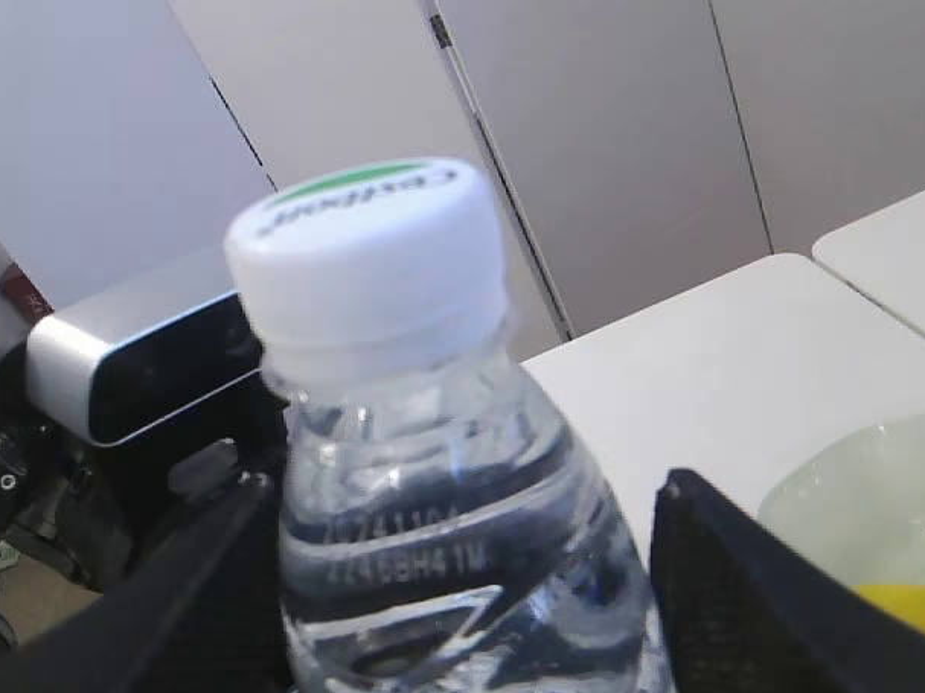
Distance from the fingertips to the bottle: three centimetres.
